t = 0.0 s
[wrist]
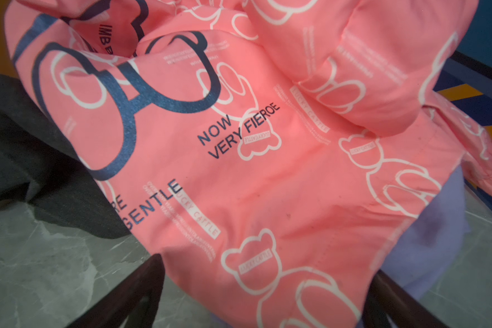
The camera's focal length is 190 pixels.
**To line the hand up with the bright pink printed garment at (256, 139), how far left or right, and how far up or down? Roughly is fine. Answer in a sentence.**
Translate 1 millimetre to the right and 42 millimetres up.

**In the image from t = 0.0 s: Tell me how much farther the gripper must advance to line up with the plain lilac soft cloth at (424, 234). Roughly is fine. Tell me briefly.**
22 millimetres in the pointing direction.

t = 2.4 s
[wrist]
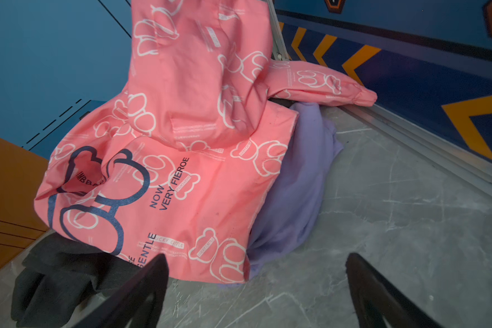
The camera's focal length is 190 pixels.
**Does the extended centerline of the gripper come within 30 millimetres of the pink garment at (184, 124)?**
No.

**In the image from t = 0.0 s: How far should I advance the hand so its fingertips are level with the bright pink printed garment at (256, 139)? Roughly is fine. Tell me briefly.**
Roughly 52 millimetres ahead of the tips.

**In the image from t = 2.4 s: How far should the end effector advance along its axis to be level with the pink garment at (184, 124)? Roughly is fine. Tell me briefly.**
About 98 millimetres along the axis.

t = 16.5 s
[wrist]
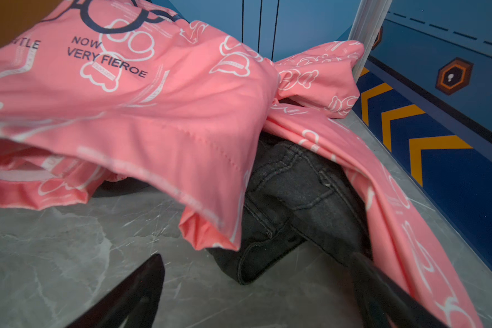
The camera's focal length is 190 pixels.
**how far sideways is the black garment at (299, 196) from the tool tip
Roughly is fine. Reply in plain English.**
Roughly 28 millimetres to the right for the black garment at (299, 196).

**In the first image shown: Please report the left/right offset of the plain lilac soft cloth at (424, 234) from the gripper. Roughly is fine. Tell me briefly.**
Approximately 107 millimetres to the right.

